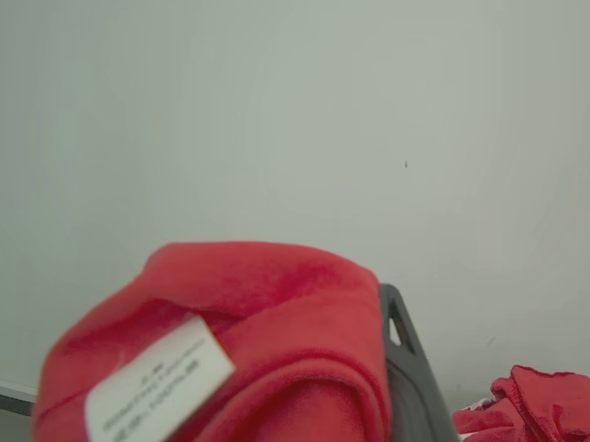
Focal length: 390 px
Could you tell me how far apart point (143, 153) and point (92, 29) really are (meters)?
roughly 0.176 m
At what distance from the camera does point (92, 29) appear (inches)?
About 24.1 in from the camera.
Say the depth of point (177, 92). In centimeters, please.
Roughly 59.2 cm from the viewpoint.
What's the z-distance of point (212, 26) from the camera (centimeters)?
Around 55.8 cm.
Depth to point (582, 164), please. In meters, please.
The depth is 0.437 m.
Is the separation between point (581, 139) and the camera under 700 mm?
Yes
